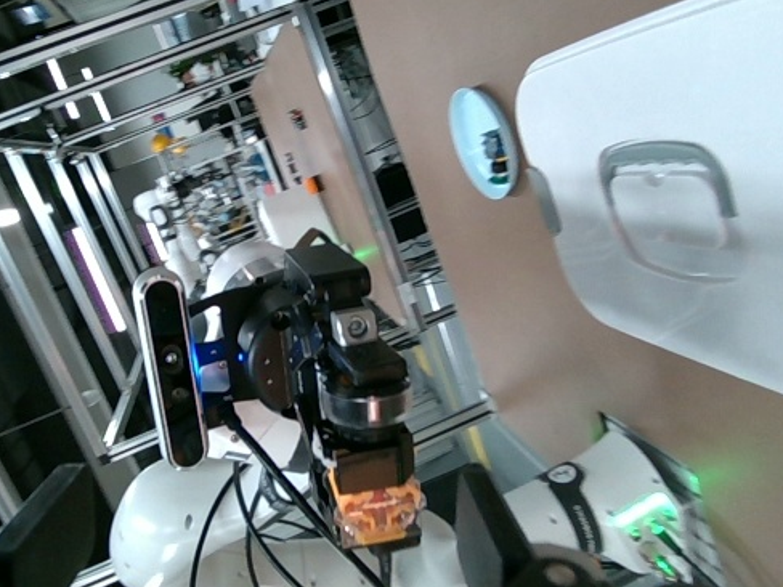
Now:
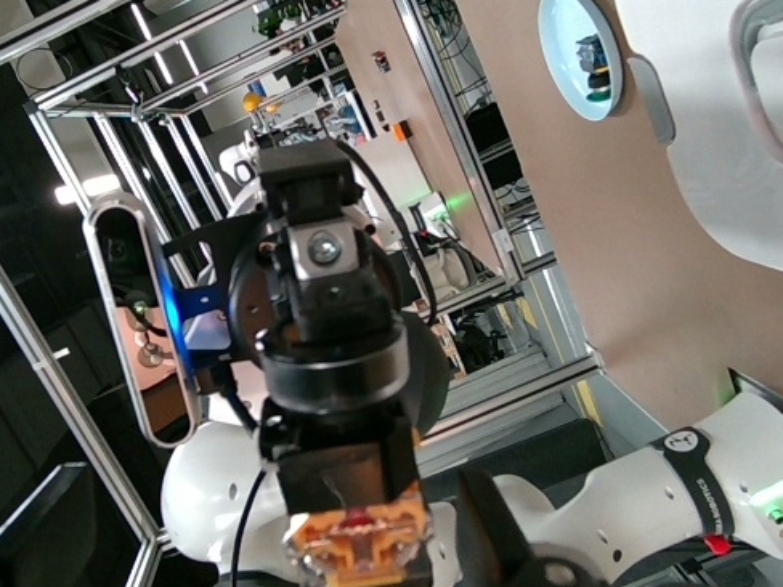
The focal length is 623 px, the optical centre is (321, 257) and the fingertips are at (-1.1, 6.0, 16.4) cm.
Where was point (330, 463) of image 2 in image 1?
[366, 460]
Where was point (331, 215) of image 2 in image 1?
[356, 304]
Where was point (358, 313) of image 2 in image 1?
[389, 369]
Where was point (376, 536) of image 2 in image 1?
[390, 508]
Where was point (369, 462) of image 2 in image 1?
[390, 460]
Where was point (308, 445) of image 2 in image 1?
[354, 449]
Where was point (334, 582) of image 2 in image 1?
[362, 540]
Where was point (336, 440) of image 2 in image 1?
[370, 446]
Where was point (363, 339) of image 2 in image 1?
[389, 385]
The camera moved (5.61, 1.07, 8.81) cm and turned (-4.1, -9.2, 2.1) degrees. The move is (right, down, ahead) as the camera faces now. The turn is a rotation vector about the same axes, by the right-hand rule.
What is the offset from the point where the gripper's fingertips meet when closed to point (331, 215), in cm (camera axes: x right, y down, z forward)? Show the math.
Same point in image 1: (356, 304)
Lens distortion: small
Without the rotation = (356, 304) rotated by (4.1, 9.2, -2.1) degrees = (459, 257)
Parallax in x = 459 - 331 = 128 px
Pixels from centre = 459 - 321 = 138 px
Depth = (focal length × move right - pixels from centre × move ahead) / parallax = (623 × 5.61 - 138 × 8.81) / 128 = (3495.03 - 1215.78) / 128 = 2279.25 / 128 = 17.8 cm
Right of the camera = (x - centre x) × depth / focal length = (331 - 321) × 17.8 / 623 = 0.3 cm
Down from the camera = (y - centre y) × depth / focal length = (215 - 257) × 17.8 / 623 = -1.2 cm
Offset = (right, down, depth) - fingertips = (0.3, -1.2, 17.8) - (-1.1, 6.0, 16.4) = (1.4, -7.2, 1.4) cm
Is that point where the fingertips would close? no
